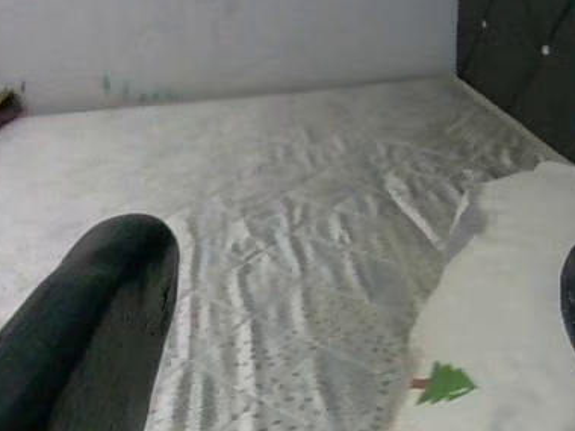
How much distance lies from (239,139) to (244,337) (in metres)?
0.62

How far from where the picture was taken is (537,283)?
492 millimetres

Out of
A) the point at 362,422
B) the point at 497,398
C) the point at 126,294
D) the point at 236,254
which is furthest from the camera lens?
the point at 236,254

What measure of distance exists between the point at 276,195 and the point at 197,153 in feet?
0.84

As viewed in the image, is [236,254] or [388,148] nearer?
[236,254]

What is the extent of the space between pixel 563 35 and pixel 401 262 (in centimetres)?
51.7

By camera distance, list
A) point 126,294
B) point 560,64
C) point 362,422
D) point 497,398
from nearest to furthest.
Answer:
point 126,294 → point 497,398 → point 362,422 → point 560,64

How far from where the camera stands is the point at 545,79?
3.561 ft

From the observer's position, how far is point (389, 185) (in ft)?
3.37

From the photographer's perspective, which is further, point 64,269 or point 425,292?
point 425,292

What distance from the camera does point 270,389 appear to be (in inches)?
25.08

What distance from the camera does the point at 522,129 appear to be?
3.862ft

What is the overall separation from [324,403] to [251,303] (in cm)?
19.1

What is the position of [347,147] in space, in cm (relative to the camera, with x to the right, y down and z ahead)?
(11.6, -13.1, 117.4)

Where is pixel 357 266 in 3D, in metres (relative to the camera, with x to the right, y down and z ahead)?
(0.095, 0.069, 0.823)

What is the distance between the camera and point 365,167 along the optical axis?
1.09 metres

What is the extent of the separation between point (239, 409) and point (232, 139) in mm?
732

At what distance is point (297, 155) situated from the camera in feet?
3.82

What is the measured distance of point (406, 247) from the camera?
2.808 ft

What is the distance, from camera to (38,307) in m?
0.07

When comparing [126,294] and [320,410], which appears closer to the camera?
[126,294]

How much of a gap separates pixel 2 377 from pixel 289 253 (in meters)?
0.80

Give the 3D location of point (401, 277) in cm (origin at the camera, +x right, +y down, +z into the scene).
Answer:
(15.0, 8.1, 79.5)
